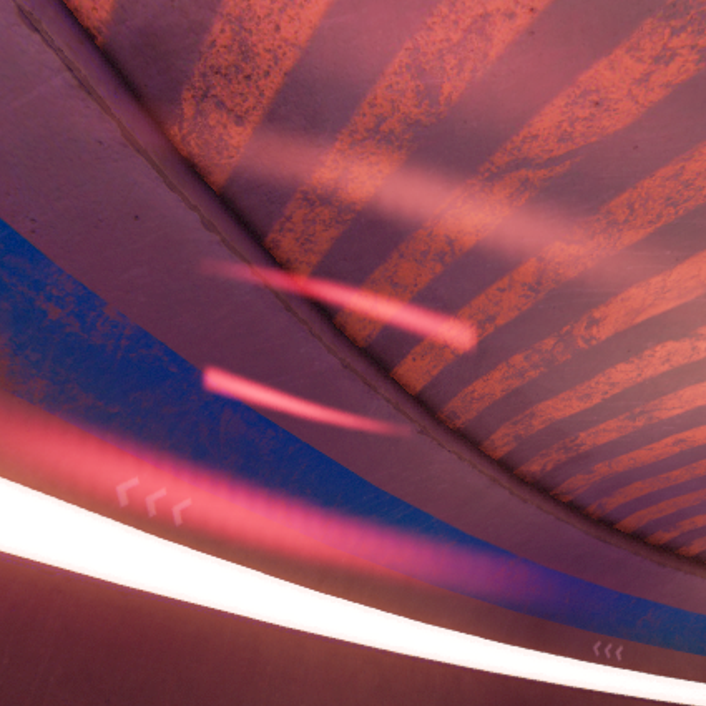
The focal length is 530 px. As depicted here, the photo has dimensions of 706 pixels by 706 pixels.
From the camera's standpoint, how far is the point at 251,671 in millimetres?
8989

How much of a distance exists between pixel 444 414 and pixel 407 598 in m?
4.90

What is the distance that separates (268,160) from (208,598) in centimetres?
734

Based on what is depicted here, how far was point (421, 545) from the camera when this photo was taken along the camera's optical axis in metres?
12.5

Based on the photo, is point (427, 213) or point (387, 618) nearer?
point (427, 213)

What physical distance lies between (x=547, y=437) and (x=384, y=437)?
414cm

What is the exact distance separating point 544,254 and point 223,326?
452 cm

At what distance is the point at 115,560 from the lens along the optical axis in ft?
25.5

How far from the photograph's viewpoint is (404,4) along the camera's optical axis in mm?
4994

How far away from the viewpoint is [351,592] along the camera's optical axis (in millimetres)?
11155

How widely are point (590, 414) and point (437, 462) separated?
3248 millimetres

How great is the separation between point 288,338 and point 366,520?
5.39 m

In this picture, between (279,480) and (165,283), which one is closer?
(165,283)

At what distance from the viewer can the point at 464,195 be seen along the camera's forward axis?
22.1ft

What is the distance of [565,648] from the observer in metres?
16.3

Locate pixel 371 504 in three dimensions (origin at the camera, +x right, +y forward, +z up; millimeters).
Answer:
(354, 11030, -3147)

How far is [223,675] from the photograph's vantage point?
8499mm

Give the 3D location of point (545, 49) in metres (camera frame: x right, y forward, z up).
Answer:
(1.86, 5.34, 2.95)

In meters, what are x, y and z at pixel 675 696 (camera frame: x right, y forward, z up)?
(11.21, 19.16, -12.05)

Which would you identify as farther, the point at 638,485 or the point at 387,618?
the point at 638,485

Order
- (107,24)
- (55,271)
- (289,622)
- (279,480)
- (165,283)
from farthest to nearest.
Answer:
(289,622) → (279,480) → (165,283) → (55,271) → (107,24)

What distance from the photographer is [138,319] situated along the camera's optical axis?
6567 mm

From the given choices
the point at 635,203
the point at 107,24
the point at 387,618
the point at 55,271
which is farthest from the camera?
the point at 387,618
